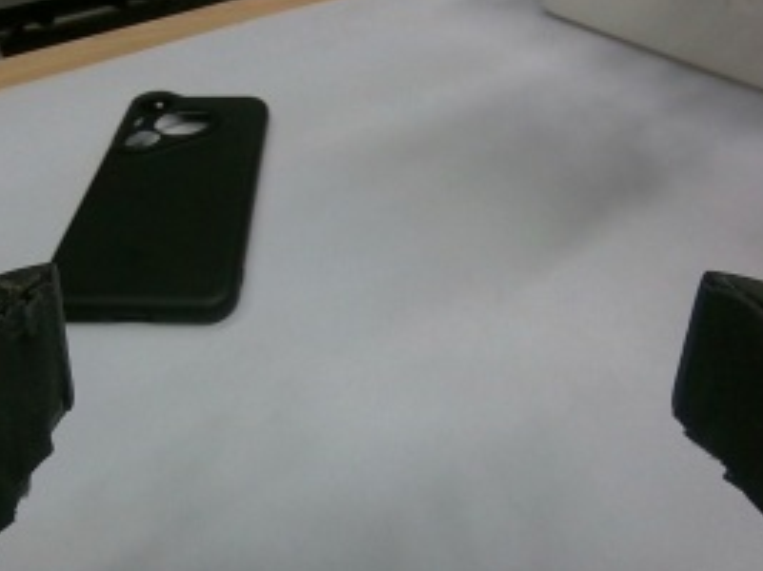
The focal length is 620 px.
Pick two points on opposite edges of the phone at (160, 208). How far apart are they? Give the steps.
Physical size ≈ 7.8 cm
Opposite edges: (84, 197), (251, 223)
Size in the image = √((251 − 84)² + (223 − 197)²) = 169 px
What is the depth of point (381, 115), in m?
0.35
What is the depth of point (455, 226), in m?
0.27
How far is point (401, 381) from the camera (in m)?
0.21
